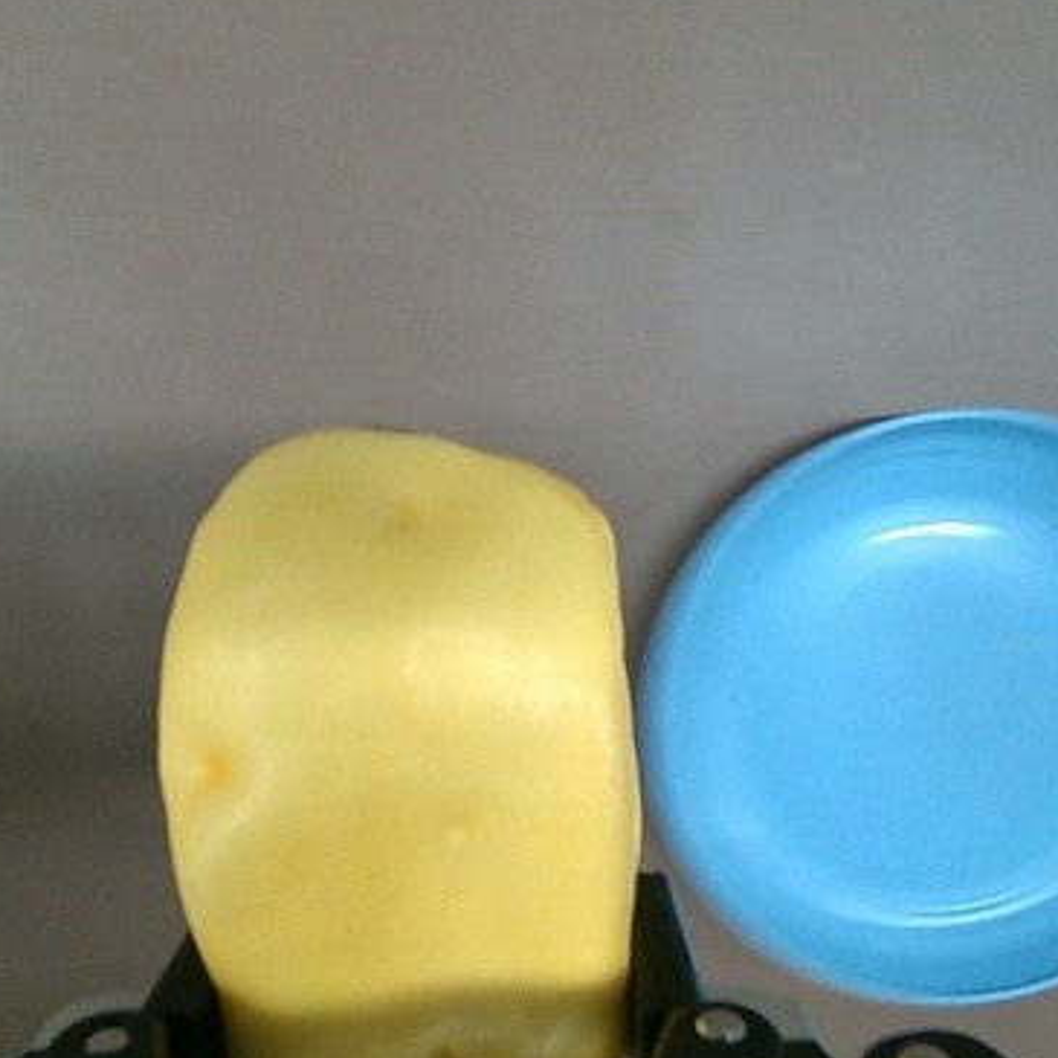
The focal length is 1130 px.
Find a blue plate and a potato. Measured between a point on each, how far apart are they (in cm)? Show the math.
Blue plate: pixel (963, 673), depth ≈ 36.9 cm
Potato: pixel (398, 731), depth ≈ 11.7 cm
Offset across the image ≈ 16.2 cm
Depth offset = 36.9 - 11.7 = 25.2 cm
Straight-line distance = √(offset across the image² + depth offset²) = √(16.2² + 25.2²) = 30.0 cm
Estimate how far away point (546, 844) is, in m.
0.12
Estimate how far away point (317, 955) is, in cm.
12.0
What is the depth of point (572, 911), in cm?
12.3
